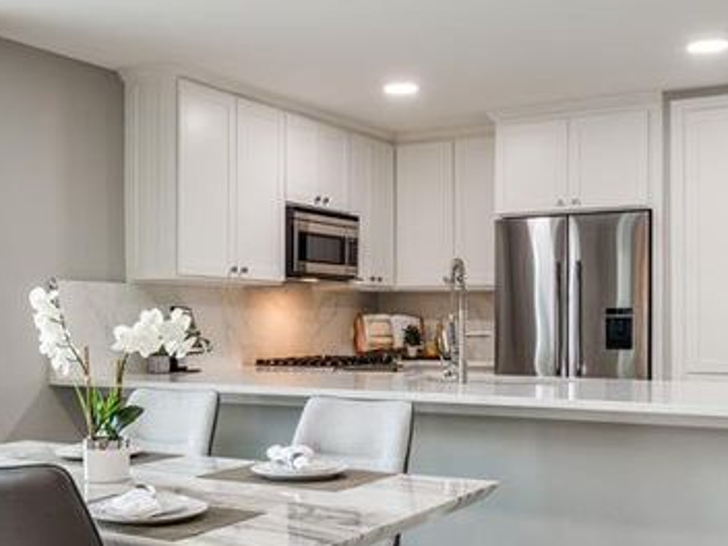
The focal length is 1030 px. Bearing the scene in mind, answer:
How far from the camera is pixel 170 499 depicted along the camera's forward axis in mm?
2311

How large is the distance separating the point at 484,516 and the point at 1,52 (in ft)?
9.30

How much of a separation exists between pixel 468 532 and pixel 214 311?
228 centimetres

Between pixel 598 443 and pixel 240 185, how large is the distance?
2.48 metres

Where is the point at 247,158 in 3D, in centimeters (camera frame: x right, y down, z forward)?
(-62, -60, 543)

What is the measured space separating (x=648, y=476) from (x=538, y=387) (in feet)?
2.02

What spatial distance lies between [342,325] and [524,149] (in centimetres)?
171

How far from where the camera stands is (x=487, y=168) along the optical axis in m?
6.60

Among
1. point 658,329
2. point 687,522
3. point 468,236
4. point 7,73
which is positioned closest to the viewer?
point 687,522

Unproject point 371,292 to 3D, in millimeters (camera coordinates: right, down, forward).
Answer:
(41, 147, 7245)

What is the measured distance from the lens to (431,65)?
501cm

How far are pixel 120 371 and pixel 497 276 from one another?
11.9 feet

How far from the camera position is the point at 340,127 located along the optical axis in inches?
247

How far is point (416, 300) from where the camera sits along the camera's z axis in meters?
7.19

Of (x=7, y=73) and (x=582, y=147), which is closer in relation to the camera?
(x=7, y=73)

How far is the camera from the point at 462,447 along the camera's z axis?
3.94 meters

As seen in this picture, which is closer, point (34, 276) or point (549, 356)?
point (34, 276)

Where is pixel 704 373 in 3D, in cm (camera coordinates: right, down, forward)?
(180, 54, 559)

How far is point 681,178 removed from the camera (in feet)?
18.6

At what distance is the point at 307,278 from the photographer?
5.84 meters

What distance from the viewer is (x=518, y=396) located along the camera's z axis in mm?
3692

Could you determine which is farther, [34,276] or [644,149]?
[644,149]

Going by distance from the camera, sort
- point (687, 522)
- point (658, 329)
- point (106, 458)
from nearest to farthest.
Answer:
point (106, 458) < point (687, 522) < point (658, 329)
